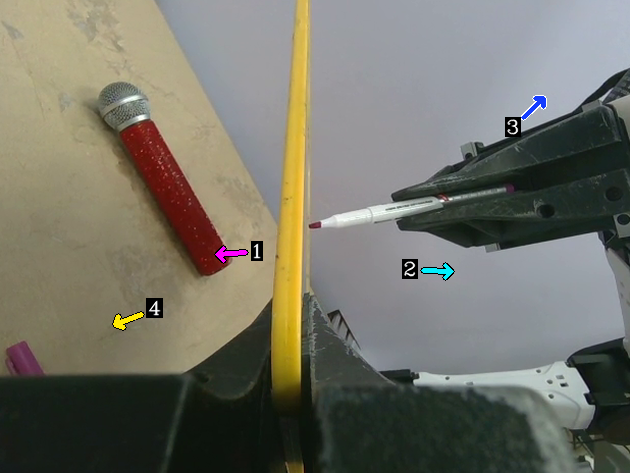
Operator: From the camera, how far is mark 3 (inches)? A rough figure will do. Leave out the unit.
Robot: 24
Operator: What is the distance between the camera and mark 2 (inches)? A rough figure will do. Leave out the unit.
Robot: 29
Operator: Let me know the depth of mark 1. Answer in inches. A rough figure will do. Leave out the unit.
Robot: 18
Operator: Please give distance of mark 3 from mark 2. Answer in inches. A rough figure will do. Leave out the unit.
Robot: 13
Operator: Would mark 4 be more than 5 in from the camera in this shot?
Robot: yes
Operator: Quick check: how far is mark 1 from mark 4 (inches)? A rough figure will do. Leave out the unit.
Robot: 6
